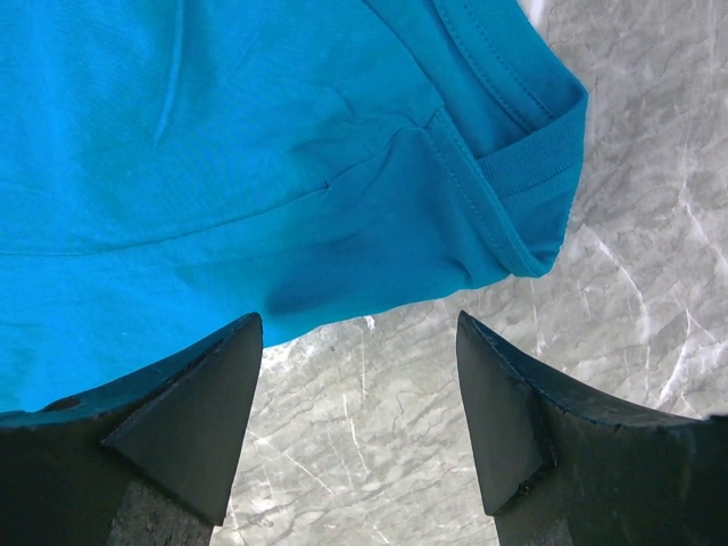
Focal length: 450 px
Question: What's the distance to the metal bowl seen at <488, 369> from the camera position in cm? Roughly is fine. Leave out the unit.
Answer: Not found

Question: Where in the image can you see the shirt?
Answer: <228, 137>

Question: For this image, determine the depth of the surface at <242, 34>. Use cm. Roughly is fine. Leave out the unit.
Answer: 14

